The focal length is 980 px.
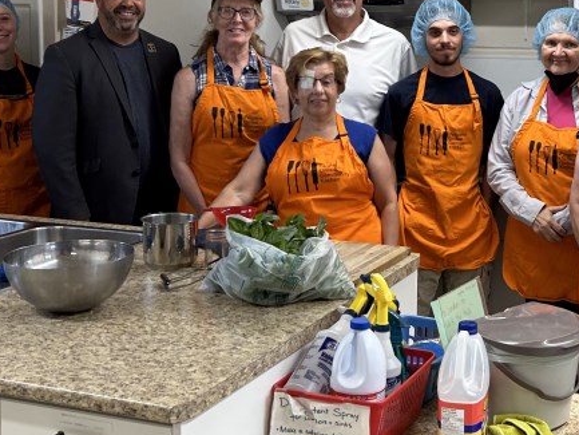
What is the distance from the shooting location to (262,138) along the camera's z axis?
306 cm

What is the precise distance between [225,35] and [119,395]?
6.29 feet

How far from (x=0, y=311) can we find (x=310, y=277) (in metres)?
0.64

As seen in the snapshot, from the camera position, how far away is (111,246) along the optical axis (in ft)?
7.75

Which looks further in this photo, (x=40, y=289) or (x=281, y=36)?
(x=281, y=36)

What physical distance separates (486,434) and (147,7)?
3008 millimetres

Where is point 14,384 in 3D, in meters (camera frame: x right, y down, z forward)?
(-0.45, 0.27, 1.74)

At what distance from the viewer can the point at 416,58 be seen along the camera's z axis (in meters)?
3.75

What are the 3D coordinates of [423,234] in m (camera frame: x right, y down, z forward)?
(0.45, 0.06, 3.32)

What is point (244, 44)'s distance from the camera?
336 centimetres

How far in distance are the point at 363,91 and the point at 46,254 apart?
63.8 inches

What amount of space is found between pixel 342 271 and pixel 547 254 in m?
1.21

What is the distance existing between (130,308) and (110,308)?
41 millimetres

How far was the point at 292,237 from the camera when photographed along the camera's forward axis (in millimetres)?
2111

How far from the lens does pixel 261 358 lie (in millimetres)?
1816

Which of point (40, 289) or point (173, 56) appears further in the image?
point (173, 56)

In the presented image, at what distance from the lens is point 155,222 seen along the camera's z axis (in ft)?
7.77

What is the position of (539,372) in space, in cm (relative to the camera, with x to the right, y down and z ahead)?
(45, 28, 174)

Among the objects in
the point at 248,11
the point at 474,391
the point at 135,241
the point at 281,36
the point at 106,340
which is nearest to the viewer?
the point at 474,391

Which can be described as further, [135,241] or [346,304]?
[135,241]

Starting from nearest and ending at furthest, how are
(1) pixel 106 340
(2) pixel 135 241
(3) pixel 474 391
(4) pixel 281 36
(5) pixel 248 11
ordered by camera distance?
1. (3) pixel 474 391
2. (1) pixel 106 340
3. (2) pixel 135 241
4. (5) pixel 248 11
5. (4) pixel 281 36

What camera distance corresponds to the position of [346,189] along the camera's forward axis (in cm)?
292

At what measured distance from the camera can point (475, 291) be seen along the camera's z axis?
1944mm
